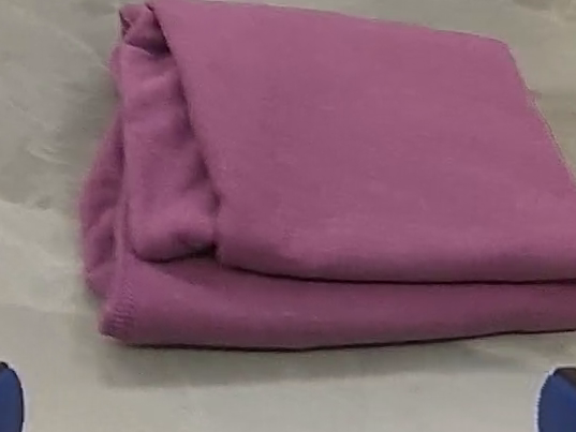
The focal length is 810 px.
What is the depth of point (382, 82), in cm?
37.6
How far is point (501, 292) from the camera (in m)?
0.317
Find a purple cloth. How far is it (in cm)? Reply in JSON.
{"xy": [295, 180], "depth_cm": 31.5}
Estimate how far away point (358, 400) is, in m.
0.295
